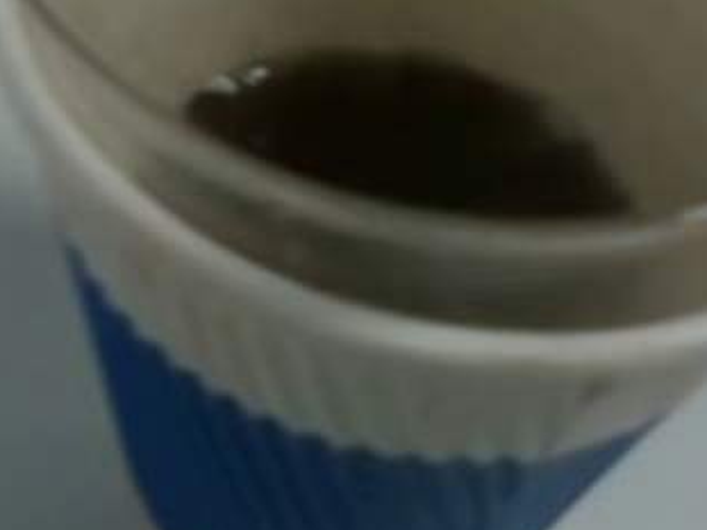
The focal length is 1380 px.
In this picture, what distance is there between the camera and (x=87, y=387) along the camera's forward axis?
0.154 metres

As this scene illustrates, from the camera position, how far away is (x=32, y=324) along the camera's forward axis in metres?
0.157

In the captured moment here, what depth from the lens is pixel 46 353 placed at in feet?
0.509

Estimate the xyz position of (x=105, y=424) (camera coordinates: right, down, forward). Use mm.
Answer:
(-27, 18, 151)

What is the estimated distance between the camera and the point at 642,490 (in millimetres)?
155

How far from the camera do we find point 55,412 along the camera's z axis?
0.493 feet

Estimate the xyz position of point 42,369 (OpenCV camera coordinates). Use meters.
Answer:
(-0.035, 0.012, 0.154)

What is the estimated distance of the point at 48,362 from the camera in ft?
0.507

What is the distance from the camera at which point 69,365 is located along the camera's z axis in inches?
6.10

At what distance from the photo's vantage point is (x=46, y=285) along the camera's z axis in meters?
0.161

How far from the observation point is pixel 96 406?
15.2 centimetres
